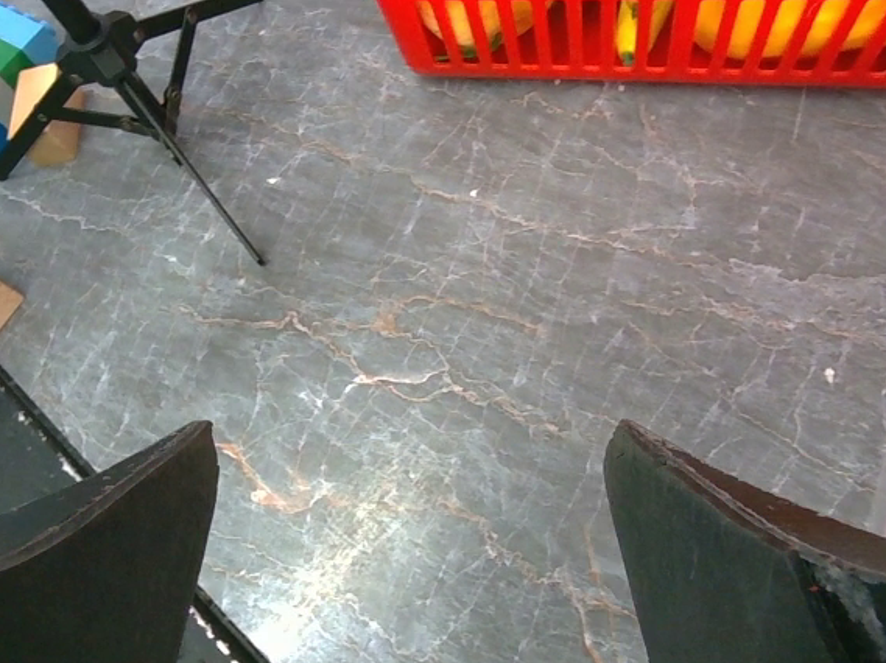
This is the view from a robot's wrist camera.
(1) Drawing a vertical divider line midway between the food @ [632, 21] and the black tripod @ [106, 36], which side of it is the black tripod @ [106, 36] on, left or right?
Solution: left
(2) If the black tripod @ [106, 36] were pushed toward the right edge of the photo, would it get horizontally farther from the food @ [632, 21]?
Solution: no
